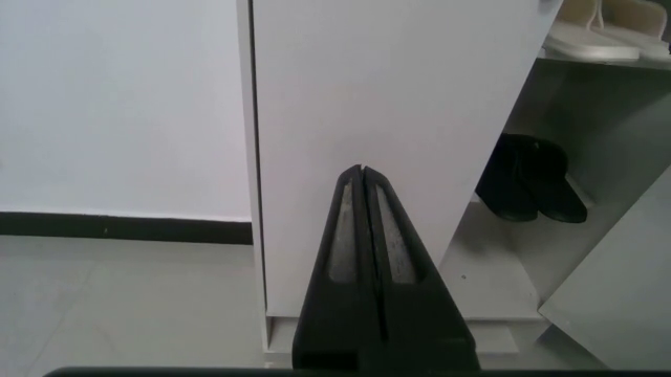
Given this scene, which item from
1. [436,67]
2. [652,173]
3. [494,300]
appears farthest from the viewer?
[494,300]

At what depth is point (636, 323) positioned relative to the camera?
0.49 metres

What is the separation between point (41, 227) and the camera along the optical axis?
2.617 feet

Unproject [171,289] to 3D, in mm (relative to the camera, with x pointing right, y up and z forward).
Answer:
(-352, -211, 744)

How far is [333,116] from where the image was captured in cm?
31.8

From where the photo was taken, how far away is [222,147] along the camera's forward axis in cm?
68.2

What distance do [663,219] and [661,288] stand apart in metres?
0.10

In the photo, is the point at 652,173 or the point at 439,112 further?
the point at 652,173

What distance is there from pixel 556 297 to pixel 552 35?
44.1 cm

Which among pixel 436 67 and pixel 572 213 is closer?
pixel 436 67

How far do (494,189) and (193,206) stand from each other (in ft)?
2.03

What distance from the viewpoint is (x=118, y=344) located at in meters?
0.65

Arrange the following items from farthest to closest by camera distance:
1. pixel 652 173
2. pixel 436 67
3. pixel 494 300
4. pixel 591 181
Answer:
pixel 494 300 > pixel 591 181 > pixel 652 173 > pixel 436 67

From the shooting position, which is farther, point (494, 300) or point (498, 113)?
point (494, 300)

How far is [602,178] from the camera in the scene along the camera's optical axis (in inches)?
20.36

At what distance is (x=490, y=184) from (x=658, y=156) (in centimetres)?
20.1

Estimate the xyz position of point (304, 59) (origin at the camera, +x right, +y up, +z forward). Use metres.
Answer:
(-0.023, 0.110, 0.281)

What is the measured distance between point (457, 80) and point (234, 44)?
0.40 meters

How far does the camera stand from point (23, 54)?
1.846 ft

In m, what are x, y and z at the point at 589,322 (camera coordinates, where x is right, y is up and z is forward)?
(0.414, -0.208, 0.544)

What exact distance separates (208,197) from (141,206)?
158 mm

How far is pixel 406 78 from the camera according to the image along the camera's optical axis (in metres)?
0.30

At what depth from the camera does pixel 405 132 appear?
334 mm
